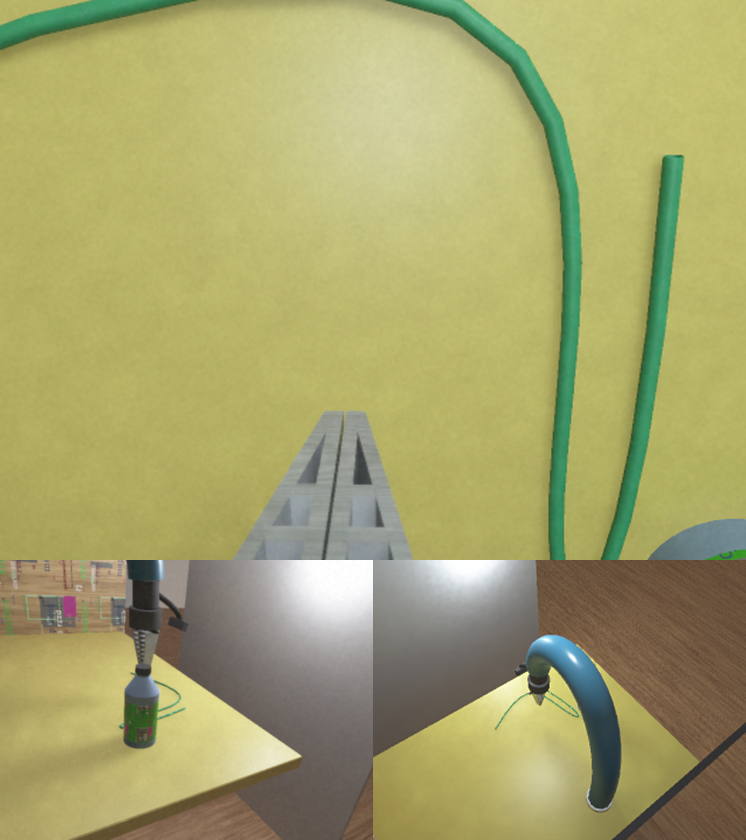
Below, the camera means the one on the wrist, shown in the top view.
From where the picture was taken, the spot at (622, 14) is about 6 inches away.
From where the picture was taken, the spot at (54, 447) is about 9 inches away.
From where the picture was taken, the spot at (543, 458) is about 9 inches away.
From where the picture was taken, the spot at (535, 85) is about 7 inches away.
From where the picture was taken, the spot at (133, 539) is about 9 inches away.
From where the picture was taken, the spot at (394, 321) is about 8 inches away.
